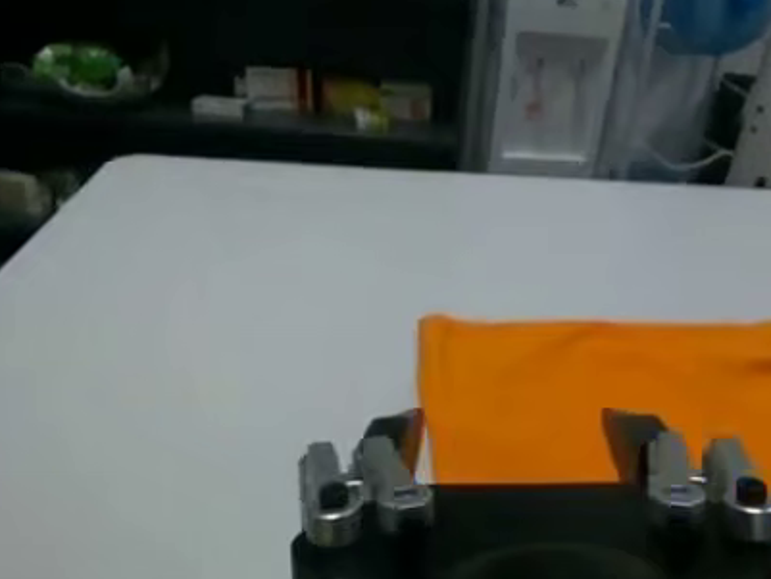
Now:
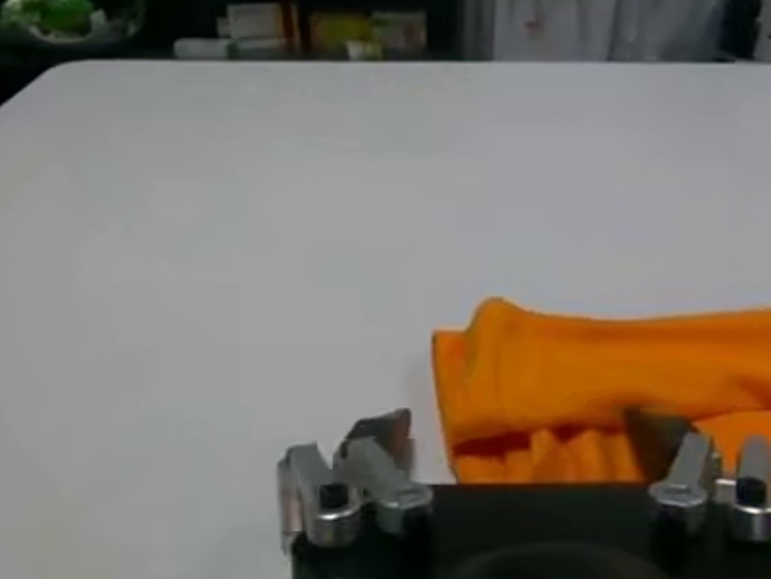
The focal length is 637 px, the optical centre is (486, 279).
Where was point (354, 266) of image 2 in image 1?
[369, 379]
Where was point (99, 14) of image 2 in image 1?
[125, 70]
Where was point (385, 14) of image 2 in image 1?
[392, 85]
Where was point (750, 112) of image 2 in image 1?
[715, 239]
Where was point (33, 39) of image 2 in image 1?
[61, 89]
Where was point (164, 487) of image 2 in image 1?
[219, 573]
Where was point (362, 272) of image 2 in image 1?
[376, 385]
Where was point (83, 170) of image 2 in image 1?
[138, 270]
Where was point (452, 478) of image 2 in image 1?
hidden
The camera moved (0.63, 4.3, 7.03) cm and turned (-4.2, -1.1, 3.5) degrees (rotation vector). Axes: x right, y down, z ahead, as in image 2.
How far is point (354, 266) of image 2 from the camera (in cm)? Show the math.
In image 1: (369, 379)
Lens distortion: small
With the camera's turn undone = (369, 379) rotated by (4.2, 1.1, -3.5) degrees = (387, 338)
Shift in y = 338 − 266 = 72 px
Pixels from centre = 338 − 279 = 59 px
Depth = (focal length × move down − pixels from centre × move ahead) / shift = (637 × 4.3 − 59 × 7.03) / 72 = (2739.1 − 414.77) / 72 = 2324.33 / 72 = 32.3 cm
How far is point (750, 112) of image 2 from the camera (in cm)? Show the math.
In image 1: (715, 239)
Lens distortion: small
With the camera's turn undone = (715, 239) rotated by (4.2, 1.1, -3.5) degrees = (726, 177)
Shift in y = 177 − 112 = 65 px
Pixels from centre = 177 − 279 = -102 px
Depth = (focal length × move down − pixels from centre × move ahead) / shift = (637 × 4.3 − (-102) × 7.03) / 65 = (2739.1 − (-717.06)) / 65 = 3456.16 / 65 = 53.2 cm
